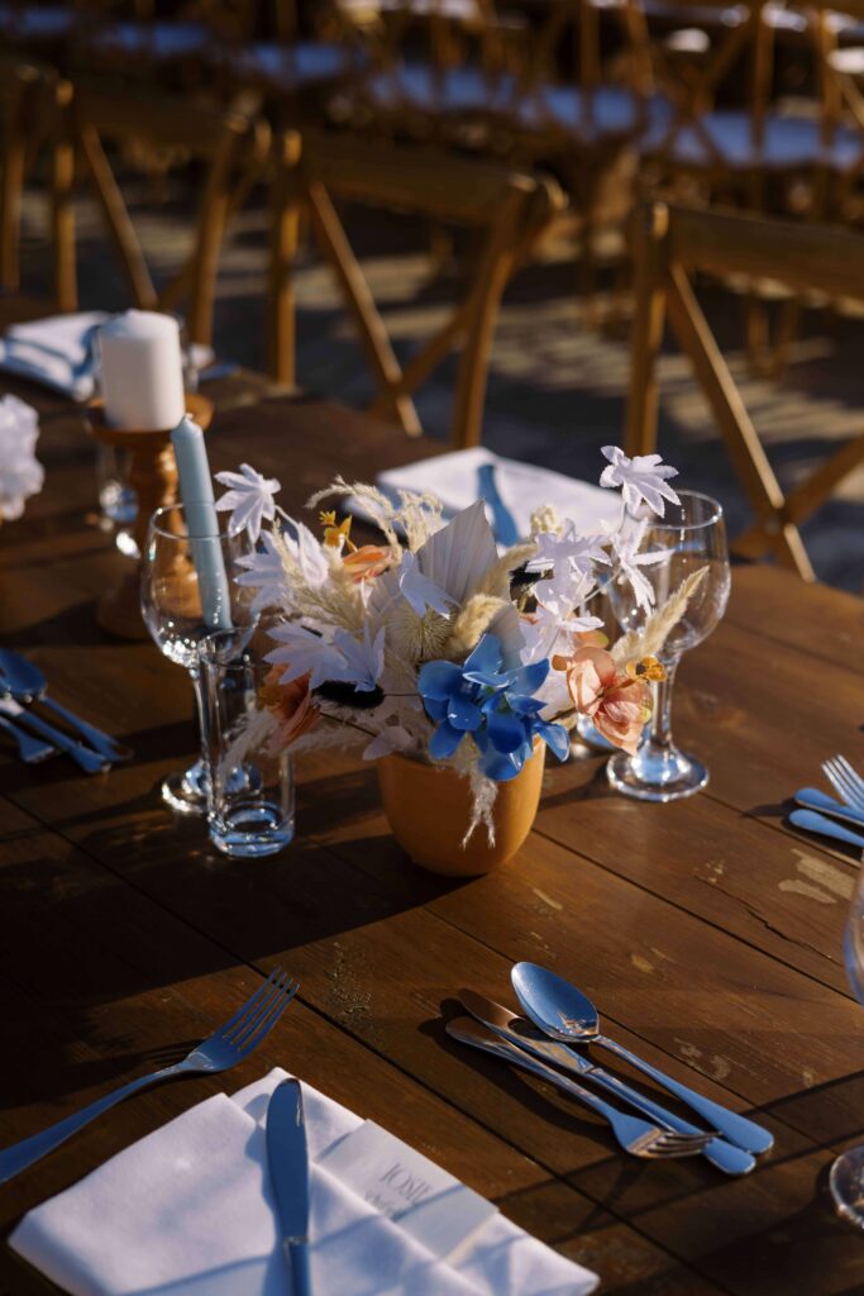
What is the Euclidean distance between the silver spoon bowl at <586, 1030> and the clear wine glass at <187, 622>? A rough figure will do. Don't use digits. thirty-four centimetres
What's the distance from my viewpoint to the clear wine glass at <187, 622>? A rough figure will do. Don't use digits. one hundred thirty-three centimetres
